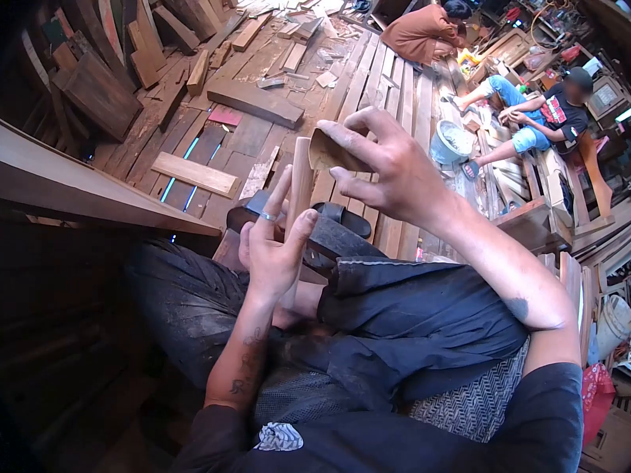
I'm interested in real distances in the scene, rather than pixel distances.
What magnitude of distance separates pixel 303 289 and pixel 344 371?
0.18 metres

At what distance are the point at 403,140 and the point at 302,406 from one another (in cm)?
36.0

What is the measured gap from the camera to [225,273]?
49.4 centimetres

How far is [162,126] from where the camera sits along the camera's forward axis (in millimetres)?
990

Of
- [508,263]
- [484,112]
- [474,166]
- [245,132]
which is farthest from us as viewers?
[484,112]

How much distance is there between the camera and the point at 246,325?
0.989 feet

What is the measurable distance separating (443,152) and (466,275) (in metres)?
1.28

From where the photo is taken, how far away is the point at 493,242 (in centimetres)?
20.6

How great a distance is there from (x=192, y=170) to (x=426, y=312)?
1.07 meters

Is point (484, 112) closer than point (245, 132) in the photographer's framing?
No

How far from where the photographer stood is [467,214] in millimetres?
220

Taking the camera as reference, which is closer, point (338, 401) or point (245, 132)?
point (338, 401)

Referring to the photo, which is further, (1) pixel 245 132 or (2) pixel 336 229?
(1) pixel 245 132

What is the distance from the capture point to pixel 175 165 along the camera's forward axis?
96.4 cm

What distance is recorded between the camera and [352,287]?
0.38 meters

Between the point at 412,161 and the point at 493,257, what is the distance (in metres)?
0.14

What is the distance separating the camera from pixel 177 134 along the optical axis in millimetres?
1038

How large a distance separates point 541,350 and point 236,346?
404 mm

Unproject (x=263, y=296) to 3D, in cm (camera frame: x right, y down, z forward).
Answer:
(-6.6, 7.4, 29.3)

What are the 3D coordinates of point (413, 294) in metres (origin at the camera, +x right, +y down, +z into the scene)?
(0.147, 0.088, 0.337)

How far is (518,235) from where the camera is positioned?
1.12 meters

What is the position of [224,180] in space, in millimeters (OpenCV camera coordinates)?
(-407, -247, 1012)

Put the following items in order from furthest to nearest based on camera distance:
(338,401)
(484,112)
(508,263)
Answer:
(484,112), (338,401), (508,263)
